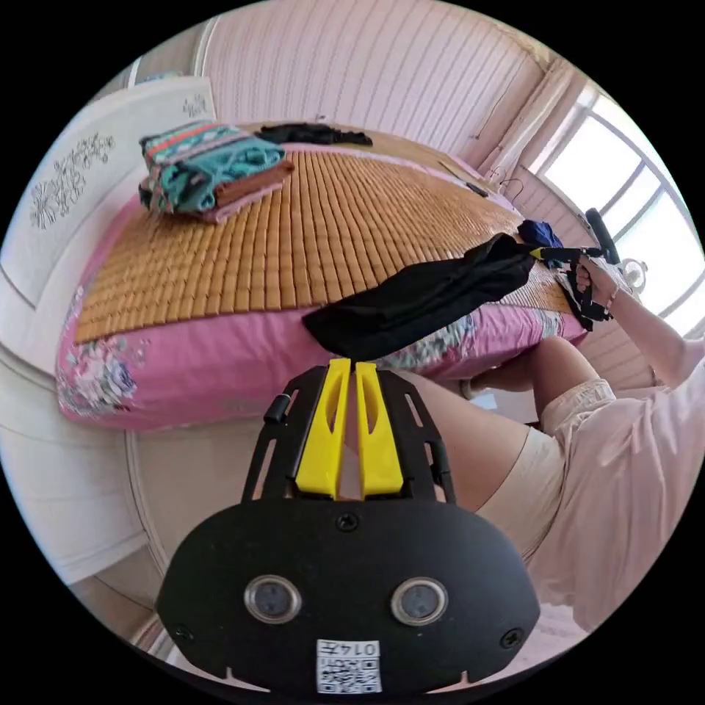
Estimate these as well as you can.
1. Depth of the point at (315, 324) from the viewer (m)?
~0.326 m
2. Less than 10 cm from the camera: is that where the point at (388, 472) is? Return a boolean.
True
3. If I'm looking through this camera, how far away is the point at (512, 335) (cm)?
~48.7 cm
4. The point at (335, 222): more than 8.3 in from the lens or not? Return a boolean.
True
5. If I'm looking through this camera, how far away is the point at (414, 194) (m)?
~0.654 m
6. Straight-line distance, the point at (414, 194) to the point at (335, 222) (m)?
~0.477 m
